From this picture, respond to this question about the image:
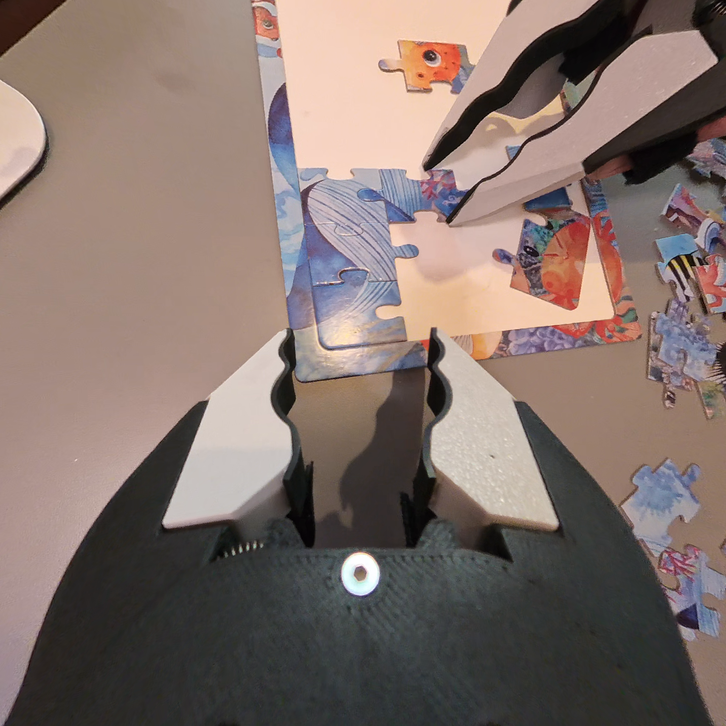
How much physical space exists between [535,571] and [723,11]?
18.1 centimetres

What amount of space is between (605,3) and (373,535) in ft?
0.781

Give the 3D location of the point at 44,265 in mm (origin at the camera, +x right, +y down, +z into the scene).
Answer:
(-144, -44, 138)

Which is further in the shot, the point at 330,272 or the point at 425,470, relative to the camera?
the point at 330,272

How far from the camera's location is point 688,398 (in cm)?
19.5

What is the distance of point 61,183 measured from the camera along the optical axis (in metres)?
0.144

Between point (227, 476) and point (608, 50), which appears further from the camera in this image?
point (608, 50)

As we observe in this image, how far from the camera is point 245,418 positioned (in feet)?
0.276

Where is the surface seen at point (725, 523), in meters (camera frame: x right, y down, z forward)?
(0.222, 0.098, 0.186)

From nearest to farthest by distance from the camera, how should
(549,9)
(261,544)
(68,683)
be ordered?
(68,683) → (261,544) → (549,9)

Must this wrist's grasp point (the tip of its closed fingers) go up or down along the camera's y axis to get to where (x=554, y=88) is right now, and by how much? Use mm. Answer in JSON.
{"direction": "up", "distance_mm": 132}

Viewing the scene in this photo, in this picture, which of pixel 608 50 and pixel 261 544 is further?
pixel 608 50

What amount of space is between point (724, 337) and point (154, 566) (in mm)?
327

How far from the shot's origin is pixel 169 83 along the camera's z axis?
16.1 cm

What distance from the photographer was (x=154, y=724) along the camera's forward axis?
0.119 feet

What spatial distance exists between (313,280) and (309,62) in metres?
0.134

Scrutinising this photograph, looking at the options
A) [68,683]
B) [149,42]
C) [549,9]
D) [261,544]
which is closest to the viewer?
[68,683]

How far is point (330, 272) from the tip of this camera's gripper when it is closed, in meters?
0.039

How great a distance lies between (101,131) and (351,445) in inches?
7.84

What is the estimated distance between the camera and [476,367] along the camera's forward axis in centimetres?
10.5

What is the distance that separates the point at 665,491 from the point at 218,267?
0.282m

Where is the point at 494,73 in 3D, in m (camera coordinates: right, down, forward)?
(0.060, -0.133, 0.140)

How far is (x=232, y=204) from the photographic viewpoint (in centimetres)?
15.8

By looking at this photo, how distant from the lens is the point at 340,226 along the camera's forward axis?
168mm

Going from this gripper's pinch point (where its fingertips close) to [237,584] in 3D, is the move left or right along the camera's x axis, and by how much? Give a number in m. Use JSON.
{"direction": "left", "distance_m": 0.020}

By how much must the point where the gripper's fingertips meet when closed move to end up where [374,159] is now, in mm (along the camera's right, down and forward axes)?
(6, -104, 26)

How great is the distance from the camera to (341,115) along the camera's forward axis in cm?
17.8
